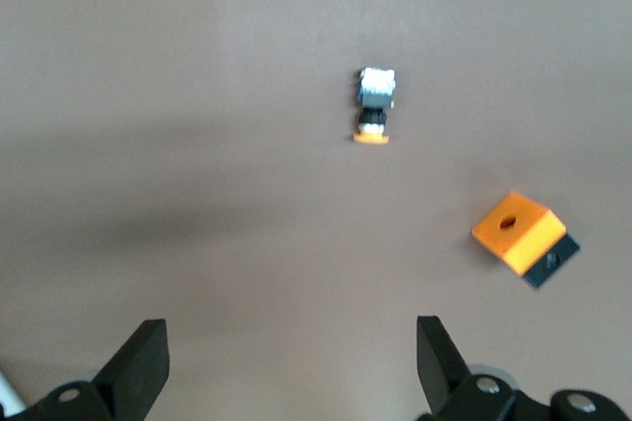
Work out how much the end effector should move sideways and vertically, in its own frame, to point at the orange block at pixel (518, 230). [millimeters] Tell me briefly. It's 232 mm right and 41 mm down.
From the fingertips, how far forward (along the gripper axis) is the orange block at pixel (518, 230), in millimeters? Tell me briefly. 296 mm or so.
